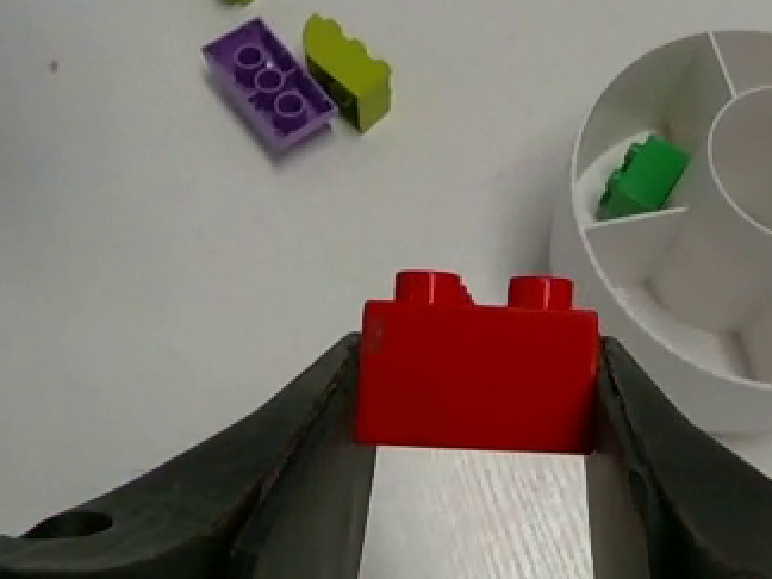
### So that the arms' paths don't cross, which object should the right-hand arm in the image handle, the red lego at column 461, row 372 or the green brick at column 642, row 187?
The green brick.

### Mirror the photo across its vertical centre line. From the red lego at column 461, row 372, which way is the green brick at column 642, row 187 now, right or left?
Left.

